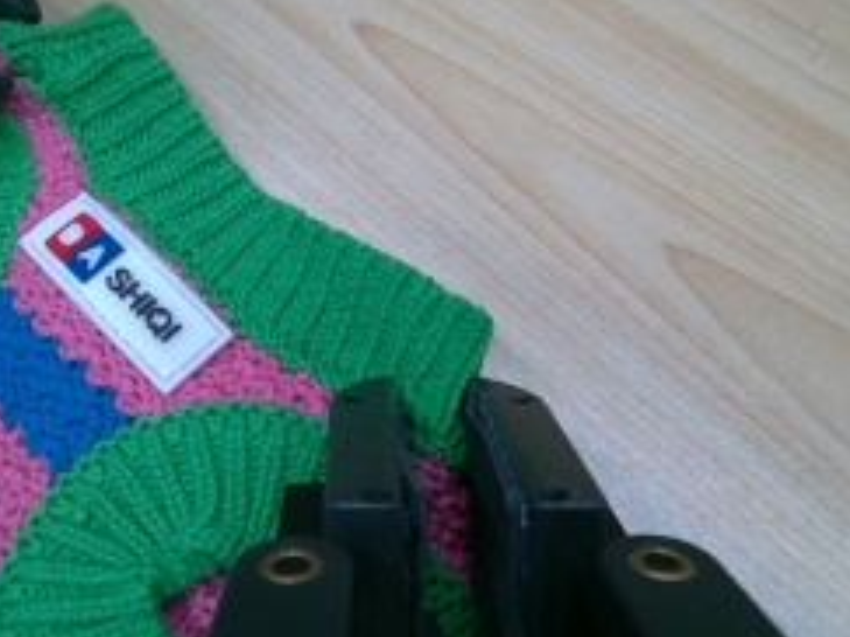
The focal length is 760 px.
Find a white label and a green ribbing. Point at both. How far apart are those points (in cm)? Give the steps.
White label: at (96, 257), depth ≈ 11.0 cm
Green ribbing: at (327, 302), depth ≈ 10.4 cm
Difference in the image plane ≈ 3.5 cm
Depth difference = 11.0 − 10.4 = 0.6 cm
Distance = √(difference in the image plane² + depth difference²) = √(3.5² + 0.6²) = 3.6 cm
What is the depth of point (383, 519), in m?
0.071
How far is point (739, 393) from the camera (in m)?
0.119
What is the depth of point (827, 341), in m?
0.122
